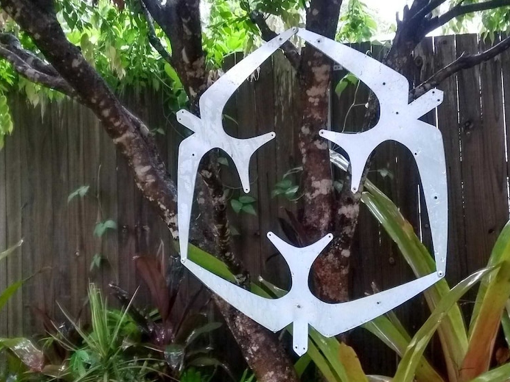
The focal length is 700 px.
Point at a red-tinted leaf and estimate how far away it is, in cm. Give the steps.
Position in the image: (154, 283)
Opposite edges: (143, 255), (168, 318)
Span in pixels = sqrt((168 - 143)**2 + (318 - 255)**2) = 68 px
Physical span ~ 24.5 cm
Distance = focal length * physical span / span in pixels = 700 * 24.5 / 68 = 252.2 cm
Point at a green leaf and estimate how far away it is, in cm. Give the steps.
Position in the image: (418, 265)
Opposite edges: (331, 150), (465, 353)
Span in pixels = sqrt((465 - 331)**2 + (353 - 150)**2) = 243 px
Physical span ~ 77.5 cm
Distance = focal length * physical span / span in pixels = 700 * 77.5 / 243 = 223.3 cm
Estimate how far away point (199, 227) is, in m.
2.334
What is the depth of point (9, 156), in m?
3.041
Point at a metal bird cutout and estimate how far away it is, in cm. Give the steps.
Position in the image: (358, 154)
Opposite edges: (295, 350), (353, 50)
Span in pixels = sqrt((353 - 295)**2 + (350 - 50)**2) = 306 px
Physical span ~ 85.8 cm
Distance = focal length * physical span / span in pixels = 700 * 85.8 / 306 = 196.3 cm
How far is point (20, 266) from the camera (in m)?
3.028
